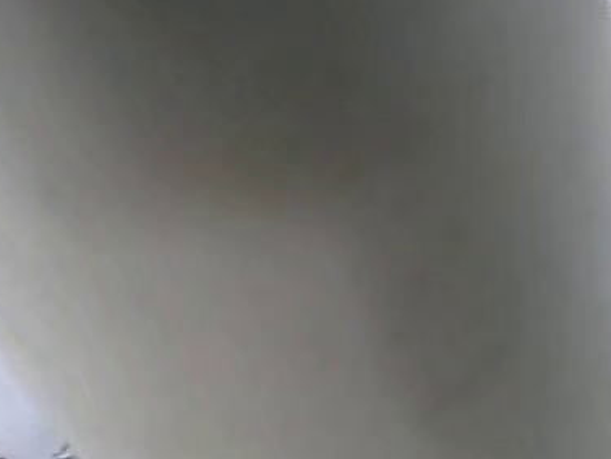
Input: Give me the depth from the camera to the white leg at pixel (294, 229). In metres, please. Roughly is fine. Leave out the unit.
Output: 0.05
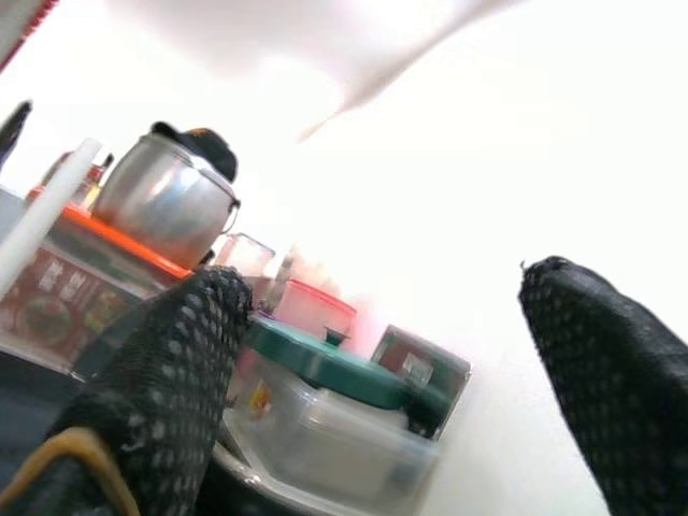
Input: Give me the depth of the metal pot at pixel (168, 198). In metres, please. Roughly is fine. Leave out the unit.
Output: 0.90
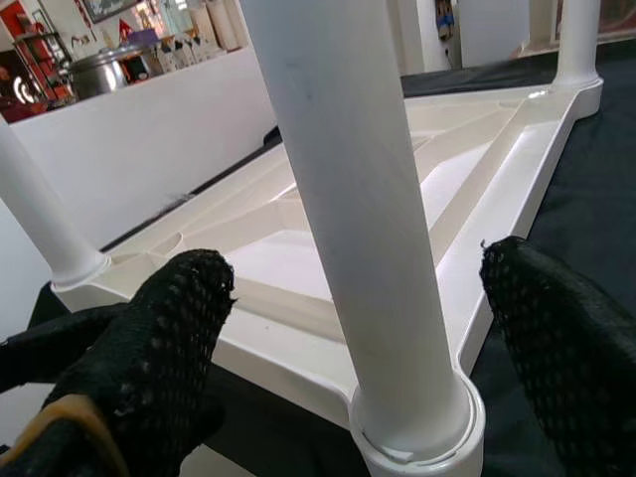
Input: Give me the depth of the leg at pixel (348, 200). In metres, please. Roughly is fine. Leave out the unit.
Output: 0.10
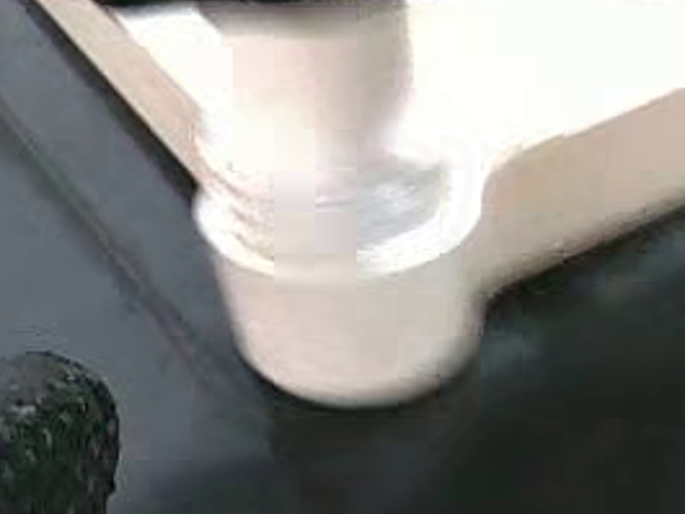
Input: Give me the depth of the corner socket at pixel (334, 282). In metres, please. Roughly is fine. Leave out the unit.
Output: 0.19
